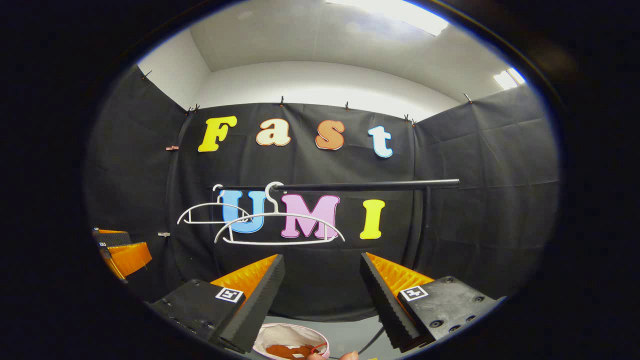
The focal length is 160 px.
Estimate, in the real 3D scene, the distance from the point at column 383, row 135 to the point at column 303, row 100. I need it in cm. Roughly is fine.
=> Around 74 cm.
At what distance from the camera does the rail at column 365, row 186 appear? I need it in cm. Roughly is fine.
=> Looks like 28 cm.
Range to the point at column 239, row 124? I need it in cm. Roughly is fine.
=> I'd estimate 96 cm.
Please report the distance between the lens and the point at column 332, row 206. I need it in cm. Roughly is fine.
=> Roughly 93 cm from the viewpoint.
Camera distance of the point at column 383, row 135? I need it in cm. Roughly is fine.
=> The point at column 383, row 135 sits about 113 cm away.
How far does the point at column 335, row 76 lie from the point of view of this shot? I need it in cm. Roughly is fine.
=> The point at column 335, row 76 sits about 136 cm away.
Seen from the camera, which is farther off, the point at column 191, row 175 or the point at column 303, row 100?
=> Looks like the point at column 303, row 100.
